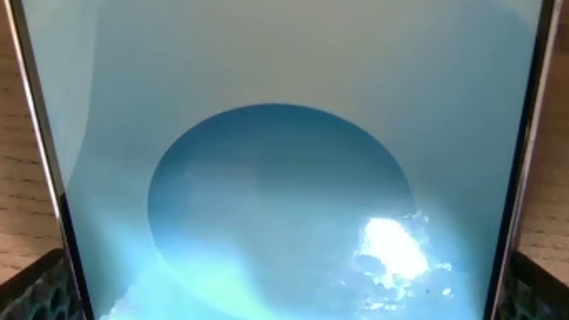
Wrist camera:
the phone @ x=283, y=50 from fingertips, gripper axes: 0.2cm to the right; 4.7cm up; 0.7cm back
